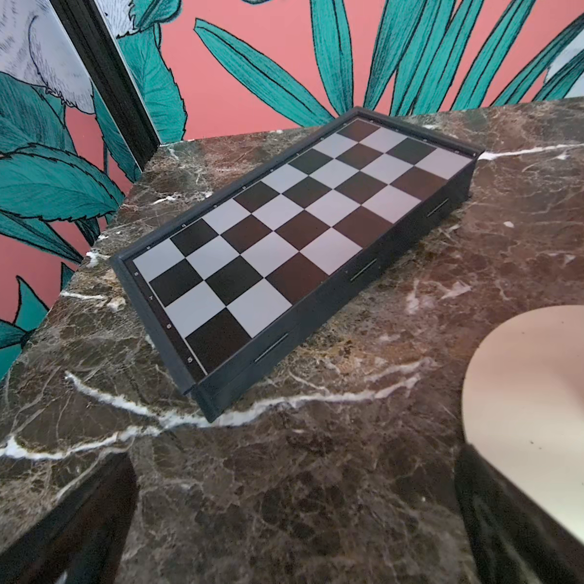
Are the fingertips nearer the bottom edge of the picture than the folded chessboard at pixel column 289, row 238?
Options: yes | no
yes
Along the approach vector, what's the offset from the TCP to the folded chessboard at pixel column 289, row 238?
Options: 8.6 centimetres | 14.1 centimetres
14.1 centimetres
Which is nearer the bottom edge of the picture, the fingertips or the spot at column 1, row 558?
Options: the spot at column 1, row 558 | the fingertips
the spot at column 1, row 558
